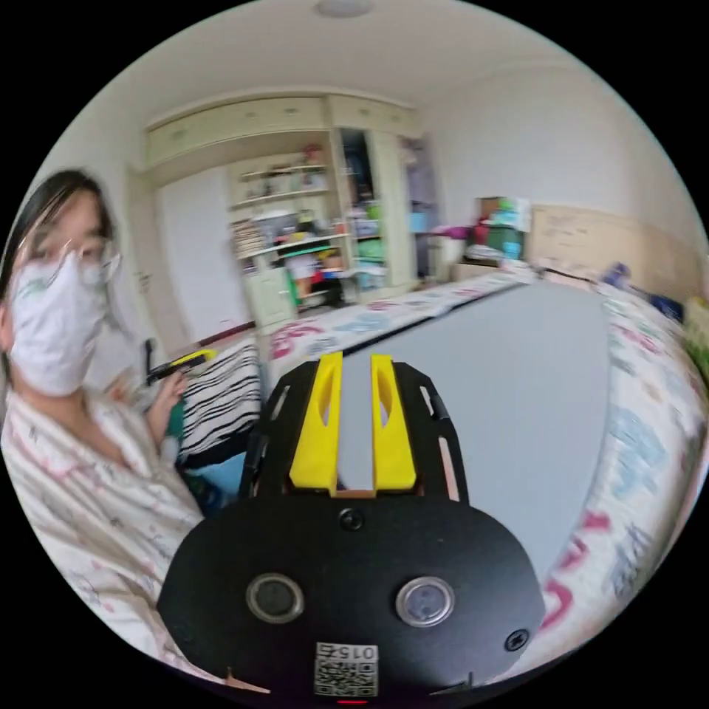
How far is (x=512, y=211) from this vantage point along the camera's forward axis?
1896 mm

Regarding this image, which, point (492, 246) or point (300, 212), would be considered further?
point (300, 212)

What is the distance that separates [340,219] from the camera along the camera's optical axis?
2.91 metres

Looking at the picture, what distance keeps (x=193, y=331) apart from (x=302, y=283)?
2127 mm

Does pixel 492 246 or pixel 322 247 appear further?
pixel 322 247

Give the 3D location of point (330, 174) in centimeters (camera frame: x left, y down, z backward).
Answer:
(35.1, -309.2, -265.6)

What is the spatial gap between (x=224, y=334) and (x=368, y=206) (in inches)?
133.16

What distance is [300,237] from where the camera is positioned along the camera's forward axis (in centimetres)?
286.7

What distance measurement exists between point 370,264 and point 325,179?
177.1 centimetres

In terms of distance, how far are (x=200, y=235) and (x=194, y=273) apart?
64.7 centimetres

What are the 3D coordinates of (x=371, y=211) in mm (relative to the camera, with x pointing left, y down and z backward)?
(-340, -2569, -3072)

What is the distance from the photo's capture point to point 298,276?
127.32 inches

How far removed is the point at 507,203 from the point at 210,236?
4.57 metres

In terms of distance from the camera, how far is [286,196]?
111.38 inches

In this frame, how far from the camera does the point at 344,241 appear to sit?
9.923ft

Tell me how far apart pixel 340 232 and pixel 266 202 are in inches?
55.42

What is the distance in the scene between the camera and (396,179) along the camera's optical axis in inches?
108.32

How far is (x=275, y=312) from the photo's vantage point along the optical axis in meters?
2.93

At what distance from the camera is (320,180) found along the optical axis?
2.88m

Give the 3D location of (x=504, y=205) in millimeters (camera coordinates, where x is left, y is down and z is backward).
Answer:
(-2189, -2202, -1989)
